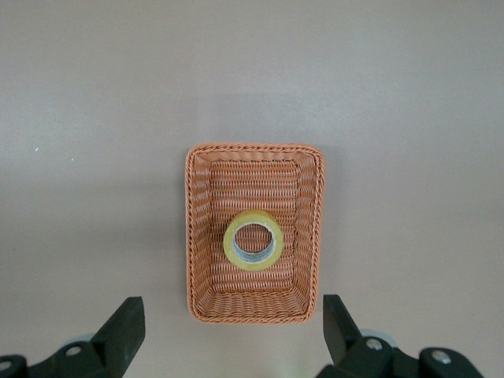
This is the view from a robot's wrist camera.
Determine if the end effector, advanced 690 millimetres along its pointing direction, would still be short of the basket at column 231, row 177.
(A) No
(B) Yes
(A) No
Is the basket left or right of the gripper, and by how much?
(A) 28 millimetres to the right
(B) 28 millimetres to the left
(B) 28 millimetres to the left
Gripper vs the basket in the camera picture: move up or move down to point straight at it?
(A) up
(B) down
(A) up
Along the direction of approach, how far does the tape lie ahead of the tips?
(A) 829 millimetres
(B) 198 millimetres
(C) 406 millimetres
(C) 406 millimetres
